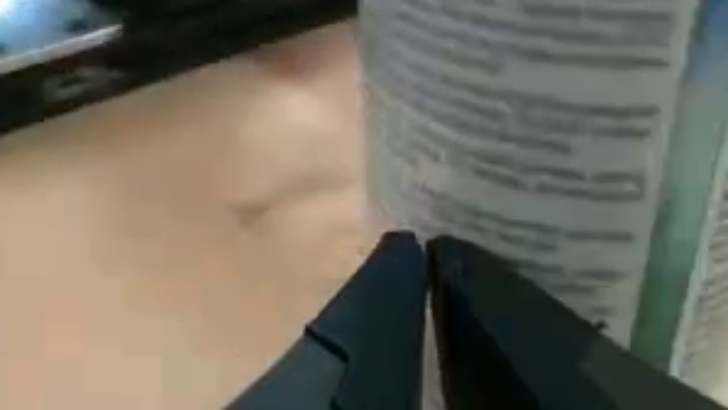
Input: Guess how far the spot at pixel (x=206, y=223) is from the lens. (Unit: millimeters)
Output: The estimated depth of the spot at pixel (x=206, y=223) from the camera is 220 millimeters.
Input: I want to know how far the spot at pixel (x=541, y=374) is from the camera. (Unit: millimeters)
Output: The distance between the lens and the spot at pixel (x=541, y=374) is 69 millimeters.
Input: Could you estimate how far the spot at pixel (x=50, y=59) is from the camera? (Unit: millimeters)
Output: In camera coordinates, the spot at pixel (x=50, y=59) has a depth of 269 millimeters.
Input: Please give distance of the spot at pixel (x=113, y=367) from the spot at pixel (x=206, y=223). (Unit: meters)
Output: distance from the spot at pixel (x=113, y=367) to the spot at pixel (x=206, y=223) is roughly 0.05 meters
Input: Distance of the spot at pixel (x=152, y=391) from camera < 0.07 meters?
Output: No
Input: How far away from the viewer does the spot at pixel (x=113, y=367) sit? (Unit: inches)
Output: The camera sees the spot at pixel (x=113, y=367) at a depth of 7 inches.
